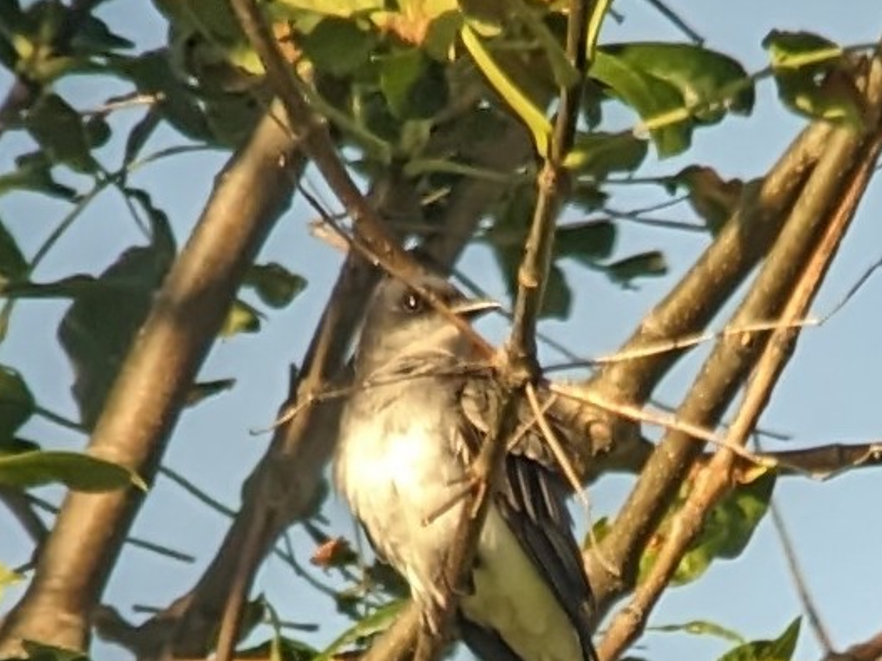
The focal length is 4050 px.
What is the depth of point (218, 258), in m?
1.371
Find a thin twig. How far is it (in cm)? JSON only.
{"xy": [800, 578], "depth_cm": 126.2}
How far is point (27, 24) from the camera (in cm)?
129.7
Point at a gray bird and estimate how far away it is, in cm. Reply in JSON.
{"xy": [516, 536], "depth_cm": 152.8}
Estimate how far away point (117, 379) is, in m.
1.371
